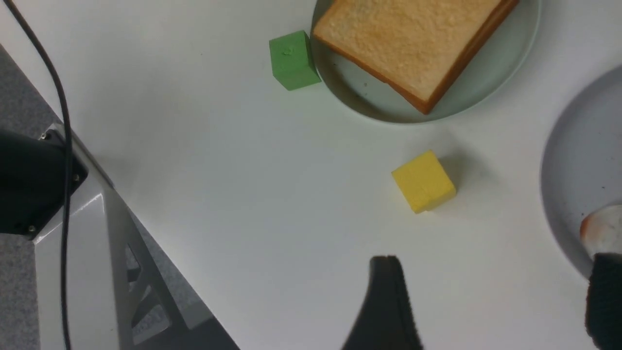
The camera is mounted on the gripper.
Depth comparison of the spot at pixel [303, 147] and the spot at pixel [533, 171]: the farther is the spot at pixel [303, 147].
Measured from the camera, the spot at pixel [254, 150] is 42 centimetres away.
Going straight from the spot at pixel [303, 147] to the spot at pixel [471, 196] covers 15 centimetres.
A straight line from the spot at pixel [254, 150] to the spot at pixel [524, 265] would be 25 centimetres long.
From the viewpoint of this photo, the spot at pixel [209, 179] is 43 centimetres away.
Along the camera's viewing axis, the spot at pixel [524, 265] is 33 centimetres out.
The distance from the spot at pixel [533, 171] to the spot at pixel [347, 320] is 19 centimetres.
